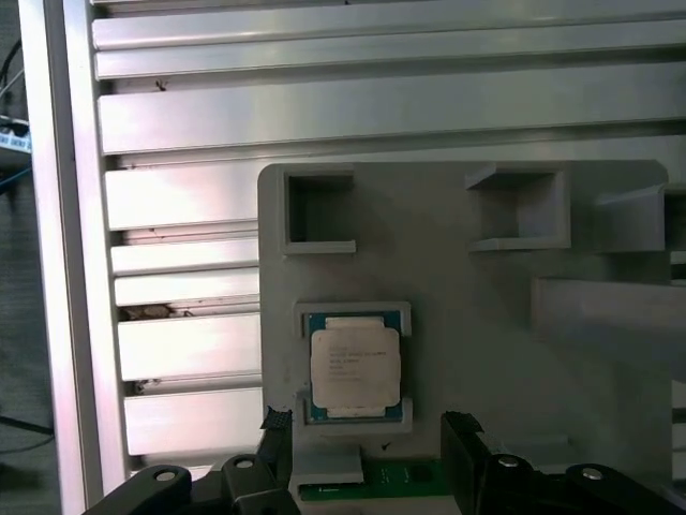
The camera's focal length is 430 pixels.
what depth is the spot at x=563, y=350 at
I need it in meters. 0.22 m.
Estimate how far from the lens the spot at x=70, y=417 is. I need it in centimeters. 22 cm.
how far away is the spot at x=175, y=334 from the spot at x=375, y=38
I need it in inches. 7 in.
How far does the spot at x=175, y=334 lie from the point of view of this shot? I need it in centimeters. 22 cm.
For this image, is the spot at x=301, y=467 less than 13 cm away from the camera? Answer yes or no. No.
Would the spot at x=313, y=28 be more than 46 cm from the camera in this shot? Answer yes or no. No.
